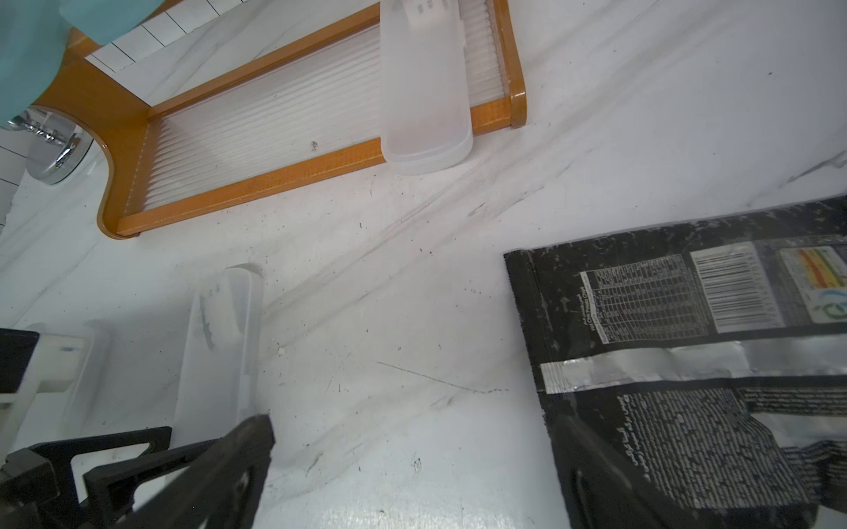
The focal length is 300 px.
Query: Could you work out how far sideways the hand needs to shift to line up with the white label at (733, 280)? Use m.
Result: right: 0.17 m
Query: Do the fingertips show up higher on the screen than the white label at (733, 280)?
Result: no
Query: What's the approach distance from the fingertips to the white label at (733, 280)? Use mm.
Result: 81 mm
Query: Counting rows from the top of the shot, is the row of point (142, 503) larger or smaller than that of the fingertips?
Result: larger
